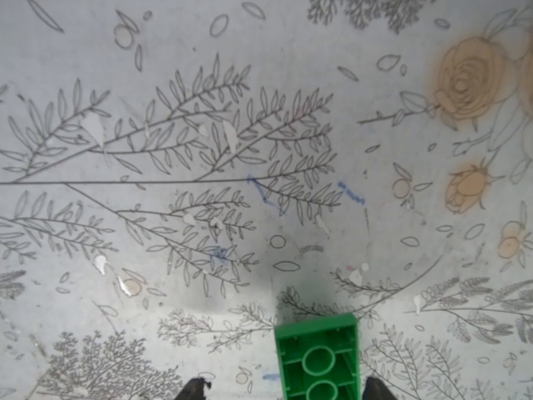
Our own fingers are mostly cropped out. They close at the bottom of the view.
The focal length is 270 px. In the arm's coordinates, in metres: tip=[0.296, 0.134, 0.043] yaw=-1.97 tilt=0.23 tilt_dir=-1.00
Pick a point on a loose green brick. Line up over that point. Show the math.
Loose green brick: pixel (317, 374)
Going straight down, the gripper lands at: (282, 369)
Offset right in the image ≈ 0.014 m
Offset up in the image ≈ -0.003 m
Image right, in the arm's axes = (cos(yaw), sin(yaw)) = (cos(-1.97), sin(-1.97)) = (-0.389, -0.921)
Image up, in the arm's axes = (-sin(yaw), cos(yaw)) = (0.921, -0.389)
Move = offset right · image right + offset up · image up = 0.014 · (-0.389, -0.921) + (-0.003) · (0.921, -0.389) = (-0.008, -0.012) m
Target = tip + move = (0.296, 0.134) + (-0.008, -0.012) = (0.288, 0.122) m
Length of the move = √((-0.008)² + (-0.012)²) = 0.014 m
Already lined up (within 0.02 m)? 0.014 < 0.02, so yes
